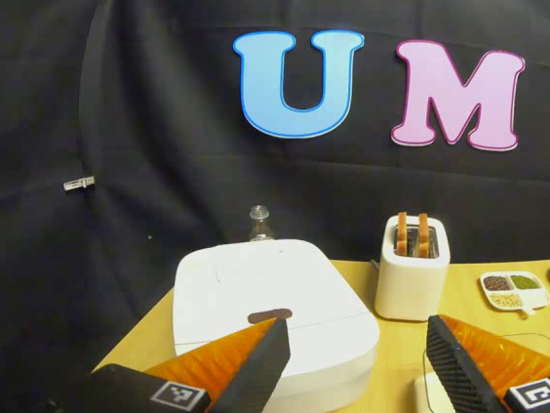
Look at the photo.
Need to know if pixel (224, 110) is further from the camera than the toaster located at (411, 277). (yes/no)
Yes.
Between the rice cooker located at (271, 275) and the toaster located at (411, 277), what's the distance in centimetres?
24.2 centimetres or so.
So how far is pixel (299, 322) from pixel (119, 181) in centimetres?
approx 77.0 centimetres
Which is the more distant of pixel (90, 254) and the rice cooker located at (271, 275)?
Pixel (90, 254) sits farther back.
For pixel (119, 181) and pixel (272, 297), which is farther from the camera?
The farther one is pixel (119, 181).
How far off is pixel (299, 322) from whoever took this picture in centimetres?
Pixel (299, 322) sits about 32.2 centimetres away.
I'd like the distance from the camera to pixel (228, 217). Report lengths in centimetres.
The camera is 86.1 centimetres from pixel (228, 217).
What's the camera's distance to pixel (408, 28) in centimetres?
Close to 59.9 centimetres.
